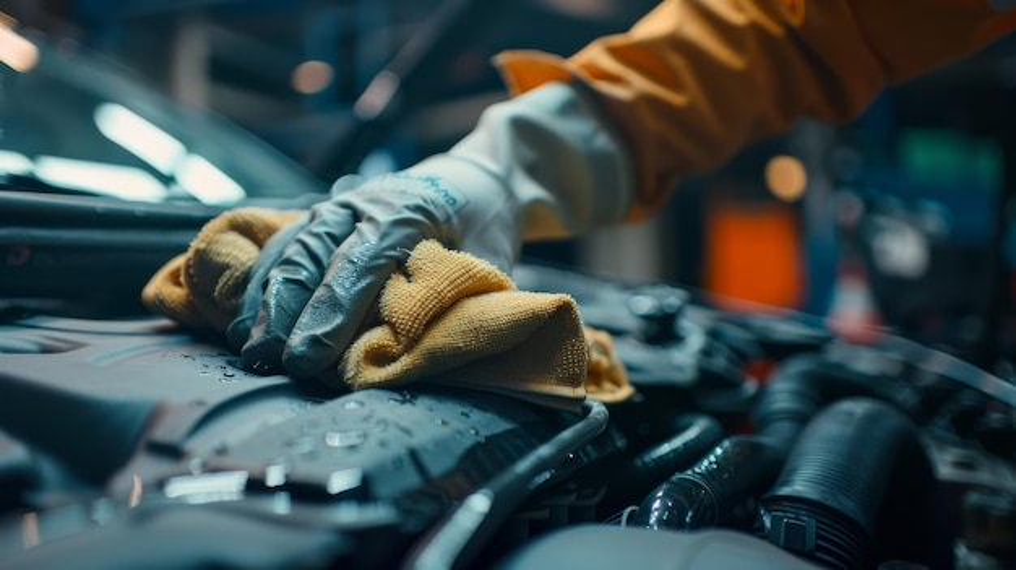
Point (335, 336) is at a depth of 63 centimetres.
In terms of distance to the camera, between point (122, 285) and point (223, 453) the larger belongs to point (122, 285).
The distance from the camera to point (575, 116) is 86 centimetres.
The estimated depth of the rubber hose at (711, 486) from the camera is 66 centimetres.
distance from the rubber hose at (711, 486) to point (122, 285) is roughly 41 centimetres
